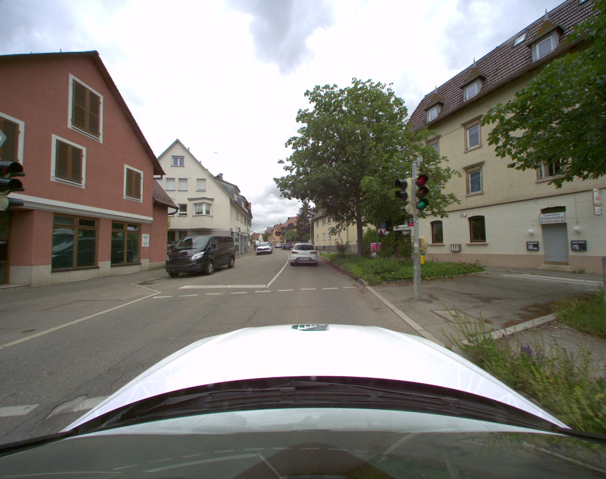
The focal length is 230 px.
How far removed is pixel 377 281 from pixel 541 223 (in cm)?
1272

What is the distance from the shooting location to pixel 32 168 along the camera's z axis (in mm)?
7693

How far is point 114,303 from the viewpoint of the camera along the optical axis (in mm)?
5722

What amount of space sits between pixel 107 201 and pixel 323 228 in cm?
3743

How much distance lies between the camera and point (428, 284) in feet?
24.9

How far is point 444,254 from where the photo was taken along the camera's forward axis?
1828 centimetres

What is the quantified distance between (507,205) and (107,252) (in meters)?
22.7

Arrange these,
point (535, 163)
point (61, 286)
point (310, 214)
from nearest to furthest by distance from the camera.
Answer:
point (535, 163) → point (61, 286) → point (310, 214)

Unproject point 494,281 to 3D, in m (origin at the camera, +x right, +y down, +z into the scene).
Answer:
(6.87, 1.56, 8.34)

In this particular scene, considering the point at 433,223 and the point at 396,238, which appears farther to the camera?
the point at 396,238

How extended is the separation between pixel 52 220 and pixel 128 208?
320 cm

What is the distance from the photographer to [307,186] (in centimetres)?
1146

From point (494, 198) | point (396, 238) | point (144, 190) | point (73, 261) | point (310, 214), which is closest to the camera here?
point (73, 261)

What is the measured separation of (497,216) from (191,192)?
27217 millimetres

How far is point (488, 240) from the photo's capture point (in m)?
15.6

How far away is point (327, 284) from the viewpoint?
25.6ft

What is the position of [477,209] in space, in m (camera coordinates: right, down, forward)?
(12.15, -2.03, 16.14)

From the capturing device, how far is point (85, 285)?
27.2 feet

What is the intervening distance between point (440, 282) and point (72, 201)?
46.7ft

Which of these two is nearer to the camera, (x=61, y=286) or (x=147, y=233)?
(x=61, y=286)

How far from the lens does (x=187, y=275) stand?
10.8 metres

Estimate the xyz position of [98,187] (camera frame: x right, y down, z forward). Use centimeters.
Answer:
(-916, -219, 994)
